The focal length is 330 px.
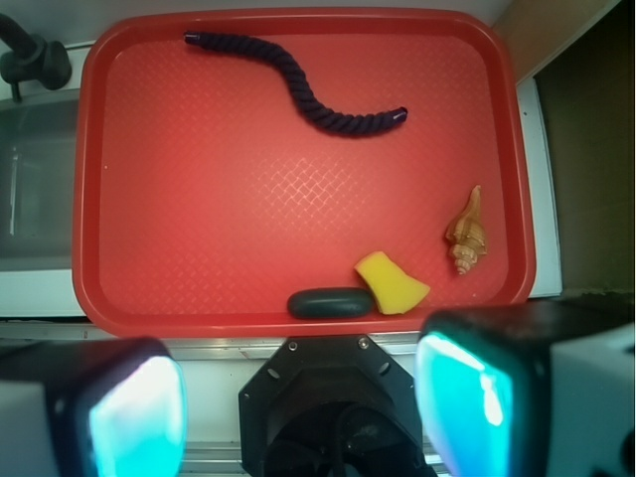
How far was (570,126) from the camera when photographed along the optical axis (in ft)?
0.981

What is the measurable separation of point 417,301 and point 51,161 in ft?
1.262

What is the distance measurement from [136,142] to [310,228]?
7.23 inches

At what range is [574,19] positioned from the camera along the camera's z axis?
23.8 centimetres

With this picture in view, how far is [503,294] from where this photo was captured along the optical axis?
297mm

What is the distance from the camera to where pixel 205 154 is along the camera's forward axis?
0.305 m

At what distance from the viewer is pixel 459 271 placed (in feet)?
0.971

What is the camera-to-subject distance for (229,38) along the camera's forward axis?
1.006 feet

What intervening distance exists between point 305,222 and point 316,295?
0.223 feet

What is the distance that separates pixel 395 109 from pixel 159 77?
0.754 ft

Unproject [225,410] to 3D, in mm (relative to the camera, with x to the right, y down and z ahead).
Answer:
(-72, 158, 302)

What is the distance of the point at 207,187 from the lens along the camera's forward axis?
303 mm

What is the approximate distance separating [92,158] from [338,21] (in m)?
0.269

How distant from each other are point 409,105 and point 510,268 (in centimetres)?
18.3

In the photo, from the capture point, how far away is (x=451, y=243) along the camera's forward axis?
303 millimetres

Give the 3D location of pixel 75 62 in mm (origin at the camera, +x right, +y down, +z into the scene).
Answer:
(-241, -192, 323)

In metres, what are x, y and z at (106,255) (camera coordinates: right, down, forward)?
(-0.182, 0.012, 0.298)

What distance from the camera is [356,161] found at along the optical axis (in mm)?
308
